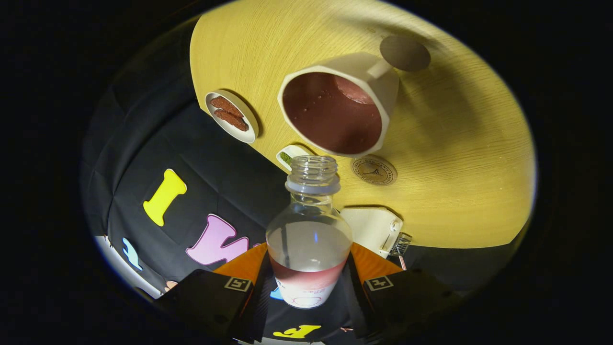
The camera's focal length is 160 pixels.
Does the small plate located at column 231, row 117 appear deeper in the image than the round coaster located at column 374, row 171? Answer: yes
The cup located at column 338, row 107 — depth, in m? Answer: 0.146 m
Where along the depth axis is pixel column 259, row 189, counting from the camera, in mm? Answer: 617 mm
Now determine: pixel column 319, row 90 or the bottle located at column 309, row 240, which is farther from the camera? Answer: pixel column 319, row 90
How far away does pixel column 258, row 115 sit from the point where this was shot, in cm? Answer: 32.3 cm
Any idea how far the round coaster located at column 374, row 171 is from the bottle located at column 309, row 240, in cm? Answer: 23.8 cm
